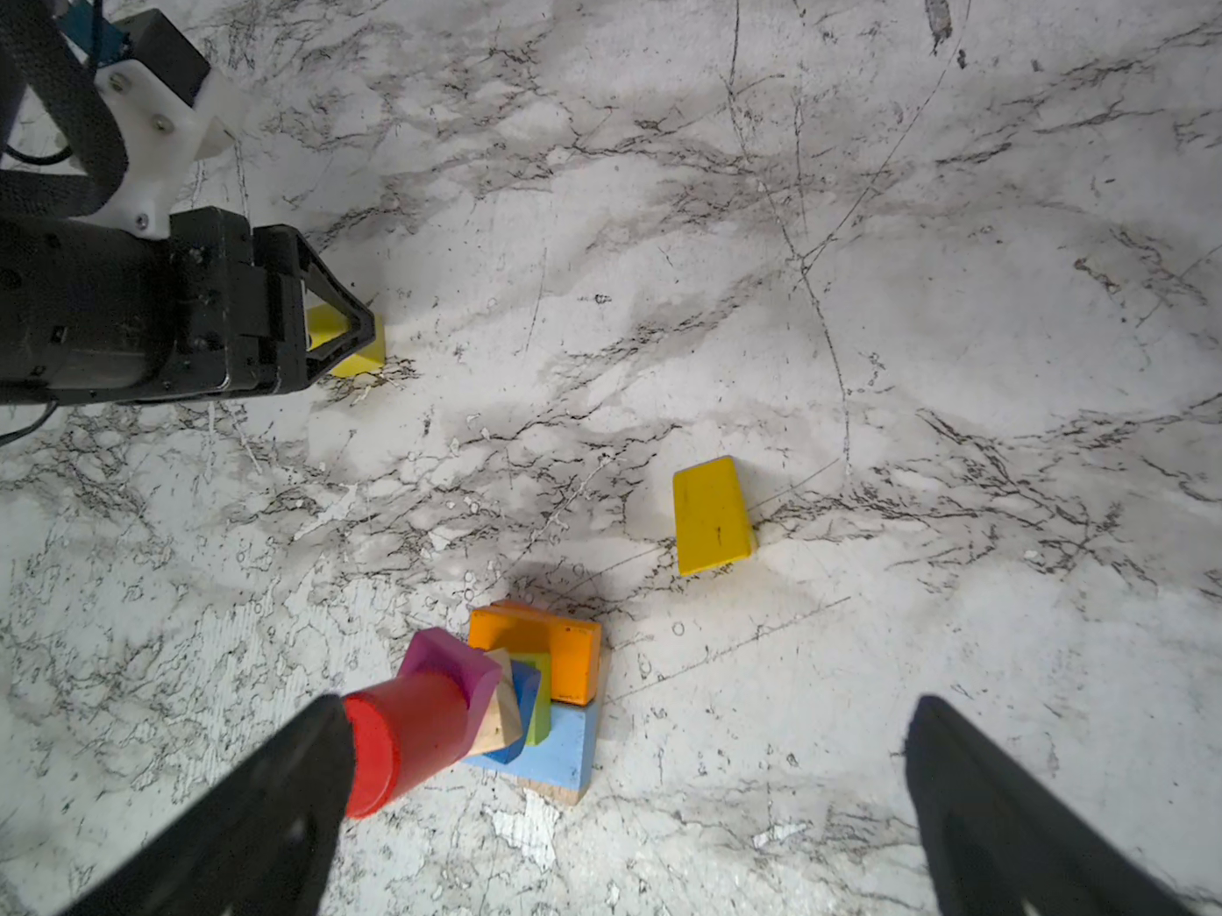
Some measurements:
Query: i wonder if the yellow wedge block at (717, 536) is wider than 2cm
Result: Yes
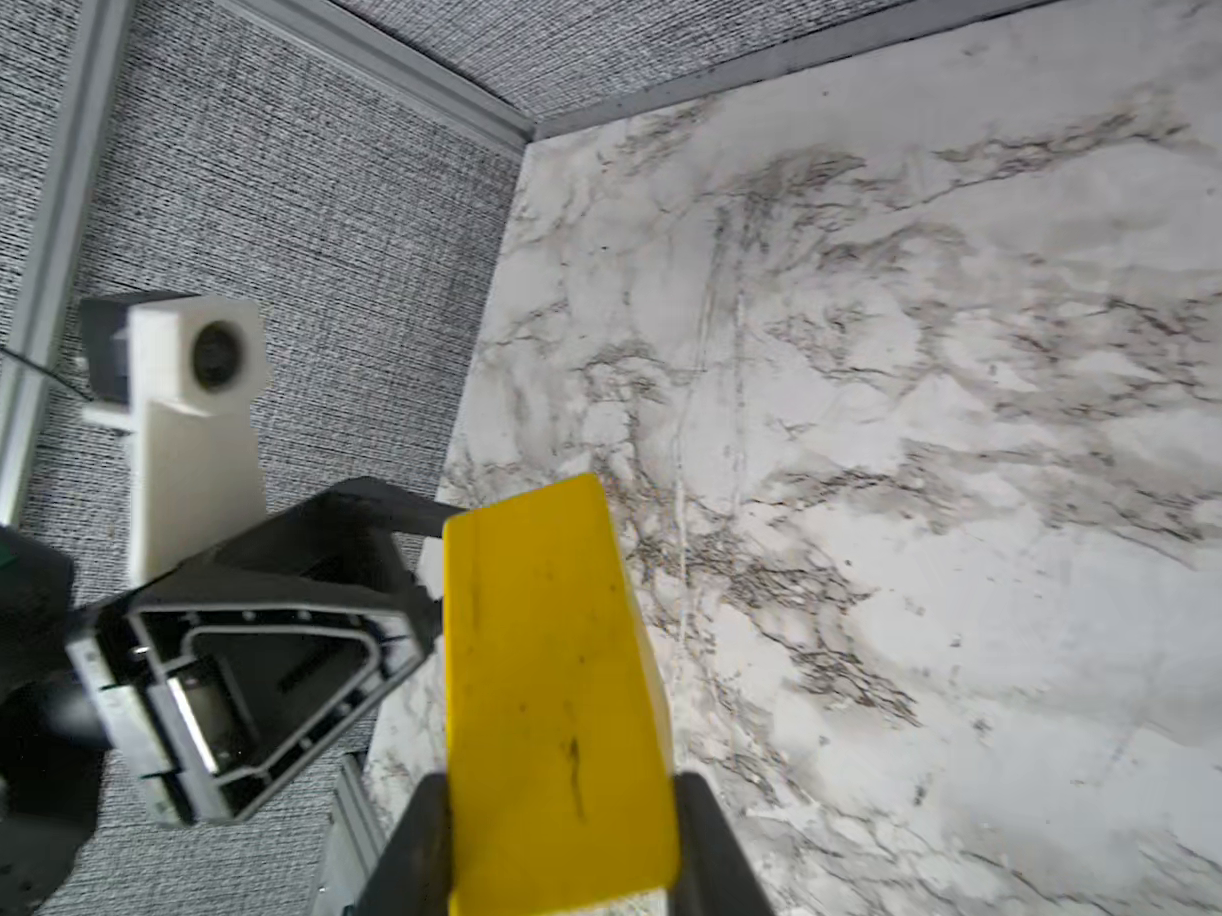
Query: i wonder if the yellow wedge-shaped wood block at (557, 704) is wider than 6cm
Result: No
